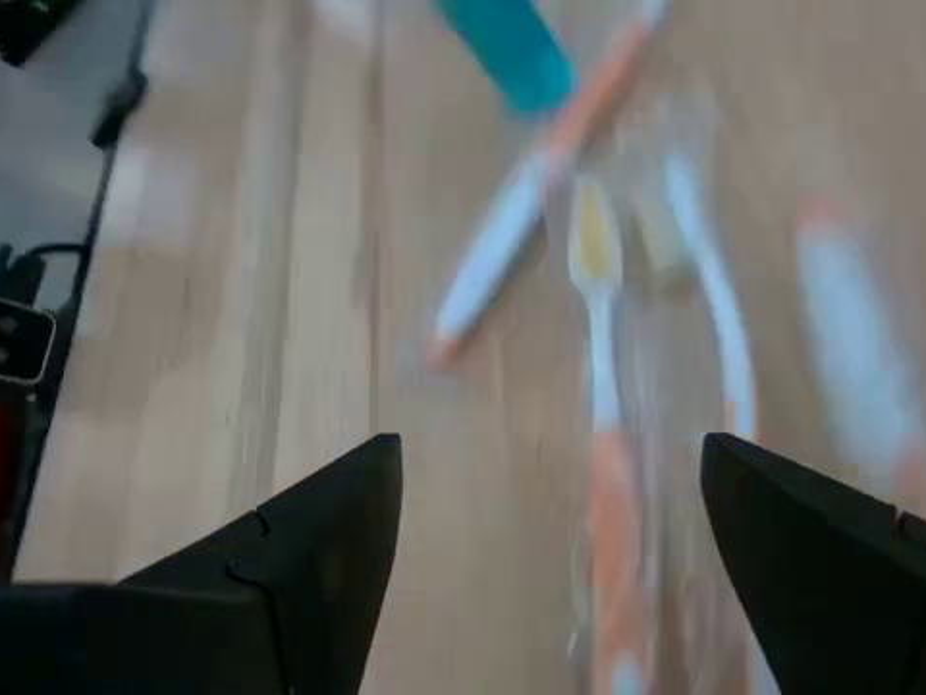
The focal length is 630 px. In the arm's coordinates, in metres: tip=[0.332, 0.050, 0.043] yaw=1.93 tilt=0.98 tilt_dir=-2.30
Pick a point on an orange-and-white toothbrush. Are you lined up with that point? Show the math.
Orange-and-white toothbrush: at (604, 389)
Where the gripper would land if lowered straight down: (638, 501)
Gap right in the picture ≈ -0.005 m
Gap up in the picture ≈ 0.027 m
Picture right, in the arm's axes = (cos(yaw), sin(yaw)) = (cos(1.93), sin(1.93)) = (-0.352, 0.936)
Picture up, in the arm's axes = (-sin(yaw), cos(yaw)) = (-0.936, -0.352)
Move = gap right * picture right + gap up * picture up = -0.005 * (-0.352, 0.936) + 0.027 * (-0.936, -0.352) = (-0.024, -0.014) m
Target = tip + move = (0.332, 0.050) + (-0.024, -0.014) = (0.308, 0.036) m
Distance to move = sqrt((-0.024)^2 + (-0.014)^2) = 0.028 m
Lined up (within 0.02 m)? 0.028 >= 0.02, so no
